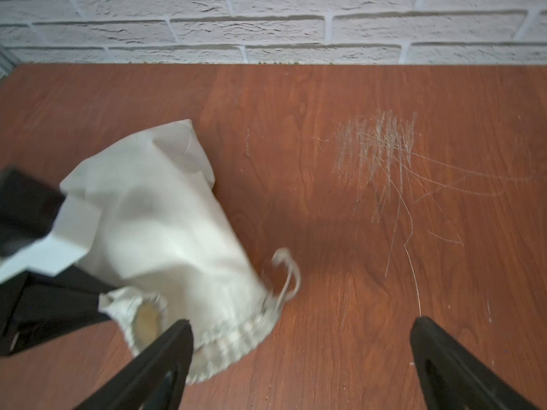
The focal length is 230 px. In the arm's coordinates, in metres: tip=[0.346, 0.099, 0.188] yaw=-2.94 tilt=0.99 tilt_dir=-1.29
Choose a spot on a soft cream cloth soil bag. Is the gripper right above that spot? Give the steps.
Soft cream cloth soil bag: at (166, 249)
Going straight down, the gripper lands at: (322, 339)
Error right in the picture ≈ -0.151 m
Error up in the picture ≈ 0.070 m
Picture right, in the arm's axes = (cos(yaw), sin(yaw)) = (cos(-2.94), sin(-2.94)) = (-0.980, -0.200)
Picture up, in the arm's axes = (-sin(yaw), cos(yaw)) = (0.200, -0.980)
Move = error right × picture right + error up × picture up = -0.151 × (-0.980, -0.200) + 0.070 × (0.200, -0.980) = (0.162, -0.038) m
New position = tip + move = (0.346, 0.099) + (0.162, -0.038) = (0.508, 0.061) m
Length of the move = √(0.162² + (-0.038)²) = 0.166 m
Lined up (within 0.02 m)? 0.166 ≥ 0.02, so no
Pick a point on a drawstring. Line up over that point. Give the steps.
Drawstring: at (282, 258)
Going straight down, the gripper lands at: (322, 339)
Error right in the picture ≈ -0.048 m
Error up in the picture ≈ 0.082 m
Picture right, in the arm's axes = (cos(yaw), sin(yaw)) = (cos(-2.94), sin(-2.94)) = (-0.980, -0.200)
Picture up, in the arm's axes = (-sin(yaw), cos(yaw)) = (0.200, -0.980)
Move = error right × picture right + error up × picture up = -0.048 × (-0.980, -0.200) + 0.082 × (0.200, -0.980) = (0.063, -0.071) m
New position = tip + move = (0.346, 0.099) + (0.063, -0.071) = (0.409, 0.028) m
Length of the move = √(0.063² + (-0.071)²) = 0.095 m
Already lined up (within 0.02 m)? 0.095 ≥ 0.02, so no
